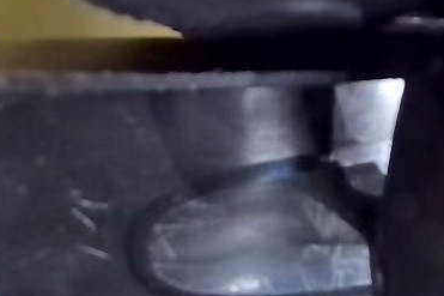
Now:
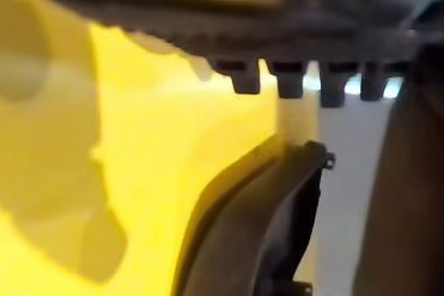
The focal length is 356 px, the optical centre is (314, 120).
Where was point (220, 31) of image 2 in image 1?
on the gripper
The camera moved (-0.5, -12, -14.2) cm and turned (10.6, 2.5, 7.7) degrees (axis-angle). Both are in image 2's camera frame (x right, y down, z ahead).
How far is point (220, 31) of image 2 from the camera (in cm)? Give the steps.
In image 1: it moves with the camera, so can't triangulate
Depth by eye: about 6.4 cm
